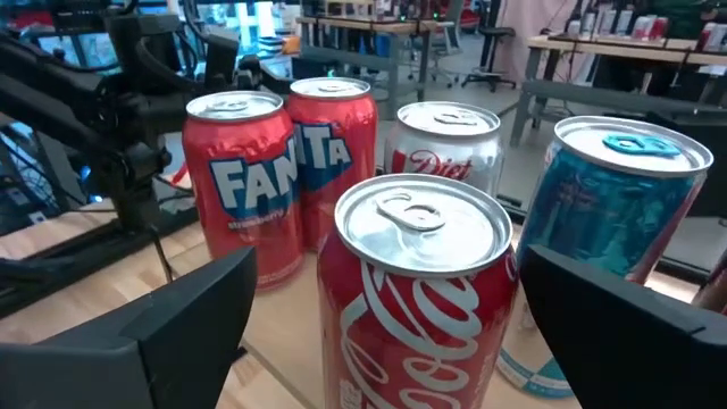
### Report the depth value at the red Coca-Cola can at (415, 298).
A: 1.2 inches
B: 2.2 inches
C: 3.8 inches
C: 3.8 inches

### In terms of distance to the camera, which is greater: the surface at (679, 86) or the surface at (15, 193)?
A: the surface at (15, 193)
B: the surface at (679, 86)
B: the surface at (679, 86)

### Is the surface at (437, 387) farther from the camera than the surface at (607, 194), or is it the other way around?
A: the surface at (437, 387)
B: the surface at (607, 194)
B: the surface at (607, 194)

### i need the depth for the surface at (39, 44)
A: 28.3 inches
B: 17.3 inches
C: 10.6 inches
B: 17.3 inches

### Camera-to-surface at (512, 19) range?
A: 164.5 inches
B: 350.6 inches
A: 164.5 inches

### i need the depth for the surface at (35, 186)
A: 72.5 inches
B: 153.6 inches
A: 72.5 inches

